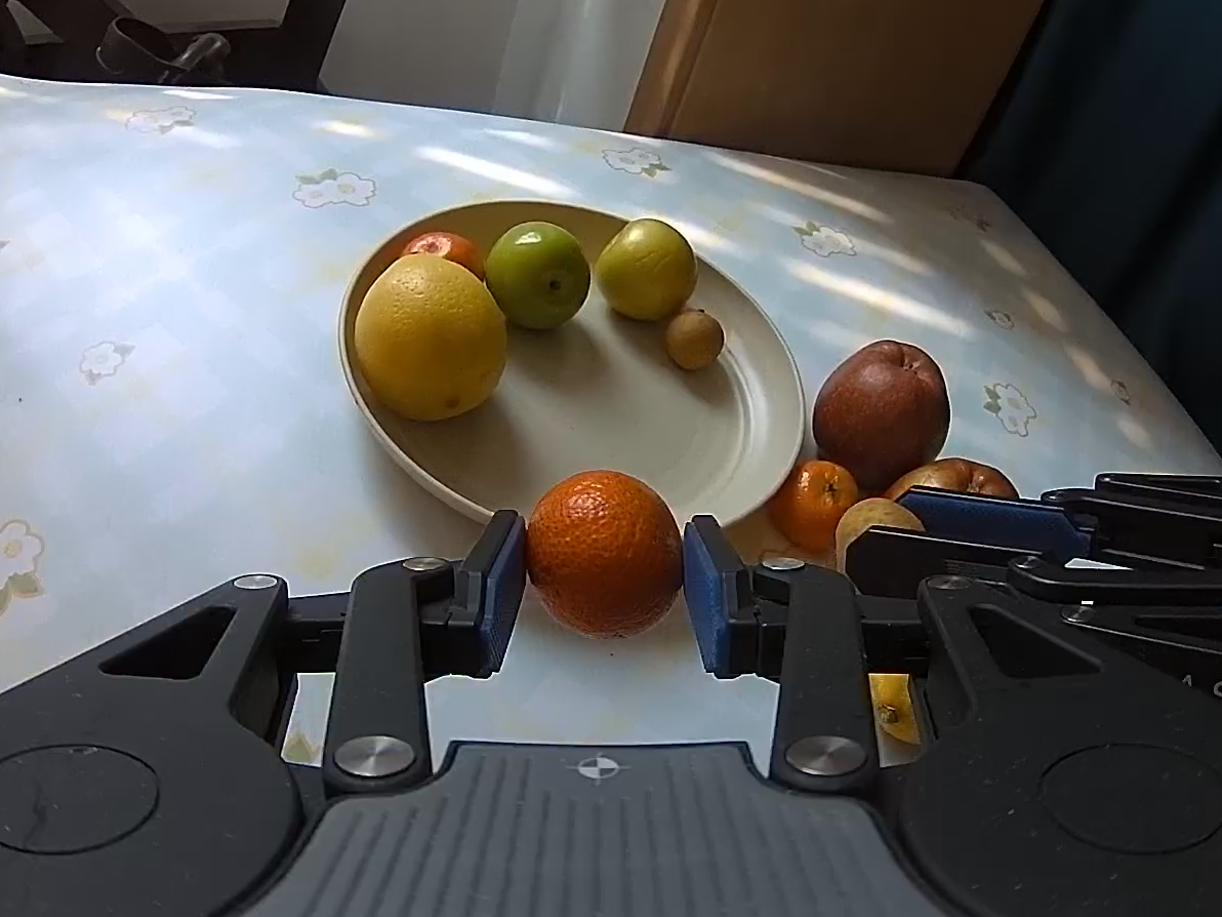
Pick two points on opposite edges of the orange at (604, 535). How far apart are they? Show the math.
Actual size ≈ 3.5 cm
Edge pixels: (604, 471), (604, 637)
Size in the image = 637 - 471 = 166 px
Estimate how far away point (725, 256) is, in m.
0.44
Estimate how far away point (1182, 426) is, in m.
0.47
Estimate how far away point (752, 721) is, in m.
0.24
